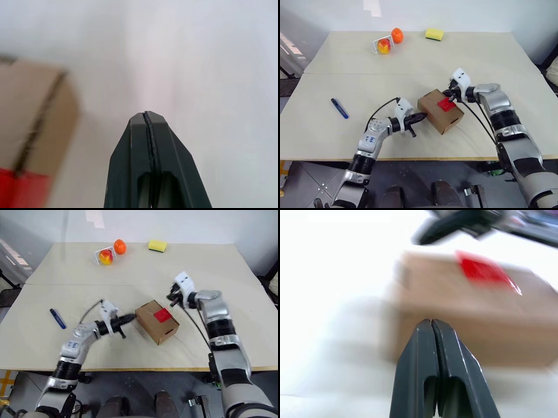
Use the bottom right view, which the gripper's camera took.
[INFO] range to pixel [508, 295] (centimetres): 13.8
[INFO] less depth (pixel [445, 338] vs pixel [376, 353]): pixel [445, 338]
[INFO] direct distance pixel [511, 302]–pixel [445, 338] (centimetres): 8.4
[INFO] pixel [473, 357]/pixel [504, 299] farther from lens: pixel [504, 299]
[INFO] straight-line distance pixel [436, 359] to pixel [508, 295] (centimetres): 10.5
[INFO] pixel [436, 359]/pixel [511, 302] farther from lens: pixel [511, 302]
[INFO] direct distance pixel [473, 357]–pixel [504, 299] (centimetres): 8.5
